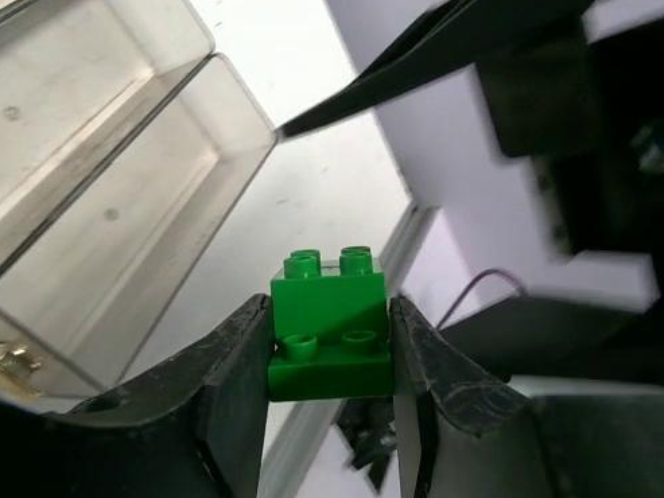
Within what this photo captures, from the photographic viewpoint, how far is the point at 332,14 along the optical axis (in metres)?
0.66

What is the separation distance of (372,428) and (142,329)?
12.68 inches

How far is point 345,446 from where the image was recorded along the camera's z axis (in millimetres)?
520

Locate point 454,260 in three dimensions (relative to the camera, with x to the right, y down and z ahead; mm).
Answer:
(189, 17, 806)

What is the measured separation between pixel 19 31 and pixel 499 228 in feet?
2.06

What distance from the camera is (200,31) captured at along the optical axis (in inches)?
14.02

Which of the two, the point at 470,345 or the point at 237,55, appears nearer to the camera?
the point at 470,345

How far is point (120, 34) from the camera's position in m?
0.37

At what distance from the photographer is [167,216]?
0.39m

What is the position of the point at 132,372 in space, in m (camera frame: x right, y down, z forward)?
(-0.129, 0.080, 0.348)

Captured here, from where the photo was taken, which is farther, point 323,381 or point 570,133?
point 570,133

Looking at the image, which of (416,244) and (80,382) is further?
(416,244)

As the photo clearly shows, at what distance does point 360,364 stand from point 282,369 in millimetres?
20

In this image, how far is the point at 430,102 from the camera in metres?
0.68

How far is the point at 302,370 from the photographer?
0.13m

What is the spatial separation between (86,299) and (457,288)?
580 millimetres

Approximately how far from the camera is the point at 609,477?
0.099 feet

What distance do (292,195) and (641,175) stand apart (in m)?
0.38

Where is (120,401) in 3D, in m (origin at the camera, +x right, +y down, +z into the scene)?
(-0.030, 0.022, 0.076)

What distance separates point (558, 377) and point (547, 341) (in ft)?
0.04

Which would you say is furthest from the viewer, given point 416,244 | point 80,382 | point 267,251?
point 416,244

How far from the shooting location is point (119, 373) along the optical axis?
0.908ft

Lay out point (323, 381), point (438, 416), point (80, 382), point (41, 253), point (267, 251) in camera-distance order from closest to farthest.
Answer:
point (438, 416) → point (323, 381) → point (80, 382) → point (41, 253) → point (267, 251)
